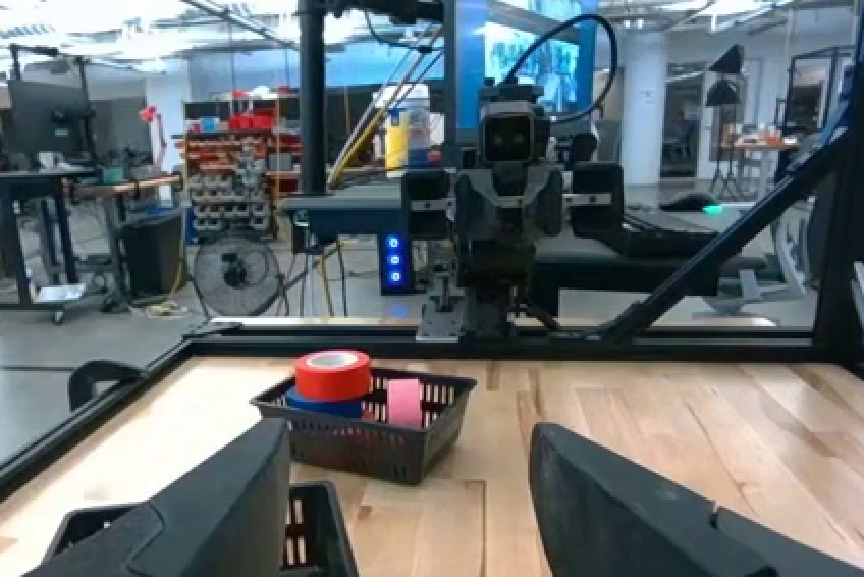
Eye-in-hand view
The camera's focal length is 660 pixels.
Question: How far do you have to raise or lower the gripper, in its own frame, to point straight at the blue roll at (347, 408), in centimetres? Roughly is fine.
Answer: The up/down move of the end effector in its own frame that lines it up with the blue roll at (347, 408) is 18 cm down.

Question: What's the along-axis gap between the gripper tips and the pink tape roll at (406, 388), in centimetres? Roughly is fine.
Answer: The pink tape roll at (406, 388): 37 cm.

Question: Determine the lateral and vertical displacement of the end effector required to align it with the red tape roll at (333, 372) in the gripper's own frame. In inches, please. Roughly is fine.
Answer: It's 1 in left and 6 in down in the gripper's frame.

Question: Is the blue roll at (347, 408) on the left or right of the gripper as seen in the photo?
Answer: It's left for the blue roll at (347, 408).

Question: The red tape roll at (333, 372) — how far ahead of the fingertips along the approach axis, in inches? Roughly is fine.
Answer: I'd say 15 in.

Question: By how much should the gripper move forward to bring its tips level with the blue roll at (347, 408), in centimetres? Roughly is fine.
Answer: About 37 cm.

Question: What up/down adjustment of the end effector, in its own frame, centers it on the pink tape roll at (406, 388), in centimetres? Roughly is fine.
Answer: Move the gripper 16 cm down.

